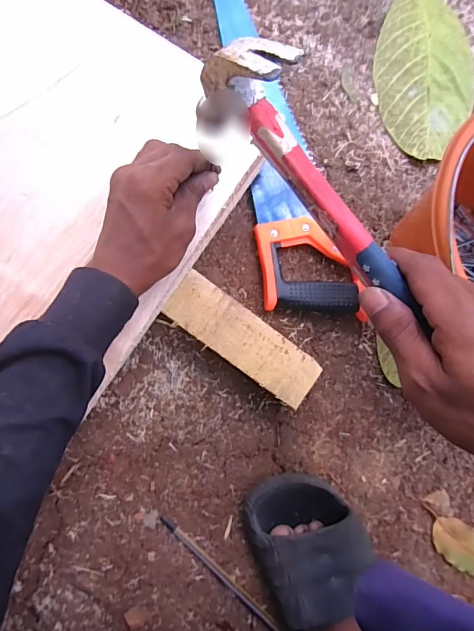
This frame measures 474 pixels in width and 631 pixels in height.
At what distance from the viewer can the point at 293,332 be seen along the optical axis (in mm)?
473

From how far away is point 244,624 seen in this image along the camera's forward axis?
1.510ft

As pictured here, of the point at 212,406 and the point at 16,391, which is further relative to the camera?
the point at 212,406

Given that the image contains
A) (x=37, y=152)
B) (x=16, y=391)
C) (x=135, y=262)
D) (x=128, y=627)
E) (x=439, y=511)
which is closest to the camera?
(x=16, y=391)

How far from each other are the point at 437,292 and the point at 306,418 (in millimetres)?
284

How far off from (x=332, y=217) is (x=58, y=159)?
262mm

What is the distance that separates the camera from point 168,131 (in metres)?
0.38

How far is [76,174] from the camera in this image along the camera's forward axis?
1.175ft

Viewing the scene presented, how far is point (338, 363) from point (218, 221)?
0.22 metres

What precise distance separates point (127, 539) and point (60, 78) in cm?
46.8

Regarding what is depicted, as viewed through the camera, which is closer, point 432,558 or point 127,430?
point 127,430

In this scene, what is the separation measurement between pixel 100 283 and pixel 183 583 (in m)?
0.35

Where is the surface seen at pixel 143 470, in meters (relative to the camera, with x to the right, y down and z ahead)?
(-0.102, 0.169, 0.442)

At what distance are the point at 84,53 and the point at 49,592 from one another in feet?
1.77

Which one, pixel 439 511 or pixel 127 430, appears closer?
pixel 127 430

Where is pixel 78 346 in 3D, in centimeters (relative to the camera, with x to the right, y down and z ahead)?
(-10.5, 2.0, 26.6)

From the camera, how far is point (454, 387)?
0.21 m

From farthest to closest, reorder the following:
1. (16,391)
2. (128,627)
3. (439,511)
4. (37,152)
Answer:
(439,511), (128,627), (37,152), (16,391)

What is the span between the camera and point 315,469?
470mm

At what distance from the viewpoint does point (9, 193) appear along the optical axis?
34.9cm

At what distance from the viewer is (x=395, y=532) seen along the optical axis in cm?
48.4

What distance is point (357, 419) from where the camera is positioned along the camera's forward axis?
48.2 cm

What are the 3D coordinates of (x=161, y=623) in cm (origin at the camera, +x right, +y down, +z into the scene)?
(-8.2, 33.1, 44.3)
